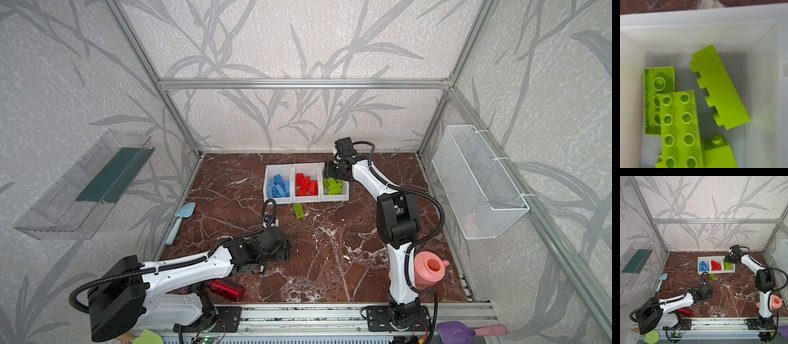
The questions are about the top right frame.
am i right that the spot at (622, 167) is further from camera than the spot at (730, 114)
A) Yes
B) No

B

How far into the scene is the green bin at (698, 18), counting from the camera?
A) 184 mm
B) 122 mm

B

Ranking the spot at (752, 161) and the spot at (732, 25) by distance from the camera, which comes out farther?
A) the spot at (732, 25)
B) the spot at (752, 161)

B

Which is closer to the camera if you compare the spot at (699, 144) and the spot at (723, 63)?
A) the spot at (699, 144)
B) the spot at (723, 63)

A

What's the distance from my viewpoint to the spot at (752, 136)?
A) 177 mm
B) 322 mm

A

Length of the straight line joining the green bin at (698, 18) and the spot at (752, 136)?
A) 103 mm
B) 67 mm

A

